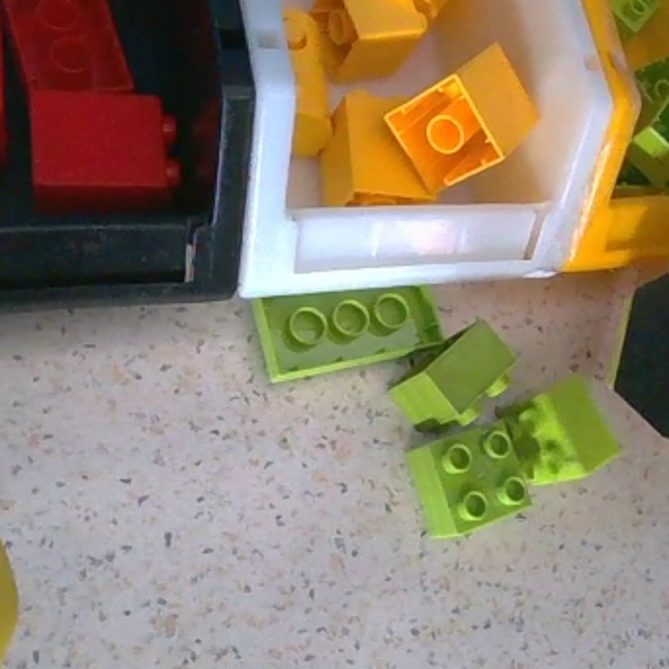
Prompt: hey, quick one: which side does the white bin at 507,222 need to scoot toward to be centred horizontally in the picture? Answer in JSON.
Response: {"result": "left"}

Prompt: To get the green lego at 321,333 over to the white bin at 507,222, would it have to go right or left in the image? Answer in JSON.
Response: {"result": "right"}

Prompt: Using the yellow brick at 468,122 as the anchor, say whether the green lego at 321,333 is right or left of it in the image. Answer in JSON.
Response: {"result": "left"}

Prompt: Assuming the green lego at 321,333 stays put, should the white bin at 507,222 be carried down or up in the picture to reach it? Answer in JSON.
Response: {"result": "down"}

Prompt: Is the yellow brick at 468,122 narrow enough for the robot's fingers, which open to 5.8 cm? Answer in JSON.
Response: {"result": true}

